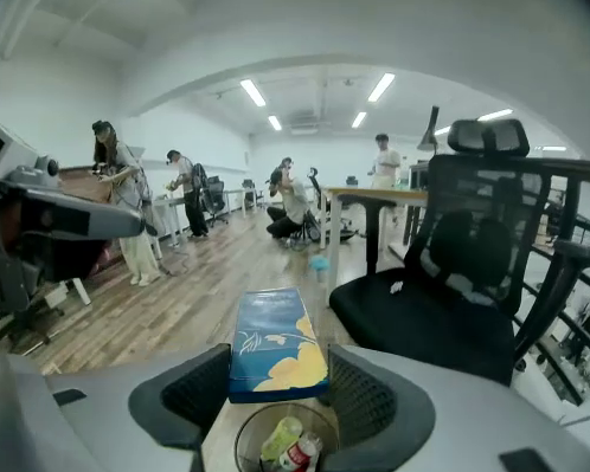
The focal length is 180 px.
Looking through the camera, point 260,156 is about 5.93 m away.
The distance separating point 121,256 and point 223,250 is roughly 1.64 m.
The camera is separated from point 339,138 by 5.78 m.
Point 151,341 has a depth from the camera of 0.74 m.
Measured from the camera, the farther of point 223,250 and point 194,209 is point 194,209.
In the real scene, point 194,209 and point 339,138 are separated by 5.22 m, point to point.
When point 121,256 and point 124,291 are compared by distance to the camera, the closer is point 124,291.
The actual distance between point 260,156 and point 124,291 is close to 5.74 m.
